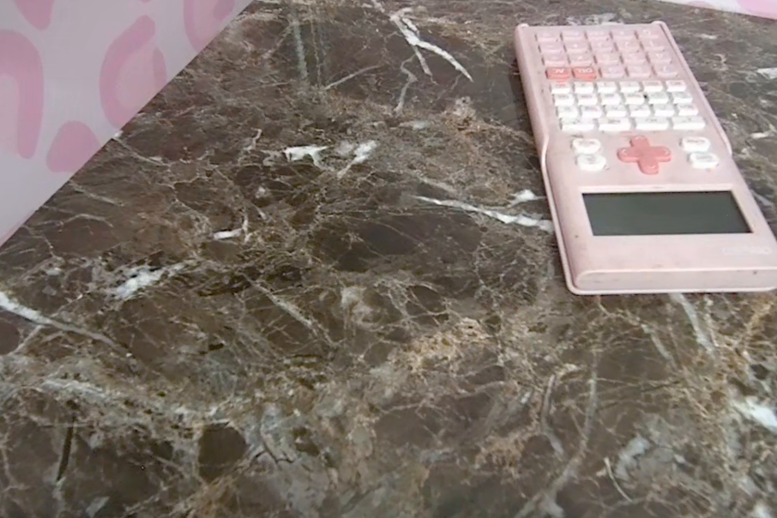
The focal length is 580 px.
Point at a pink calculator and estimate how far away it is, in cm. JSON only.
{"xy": [655, 213], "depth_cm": 22.2}
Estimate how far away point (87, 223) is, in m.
0.253
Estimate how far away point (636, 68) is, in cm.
28.8
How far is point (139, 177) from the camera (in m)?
0.270
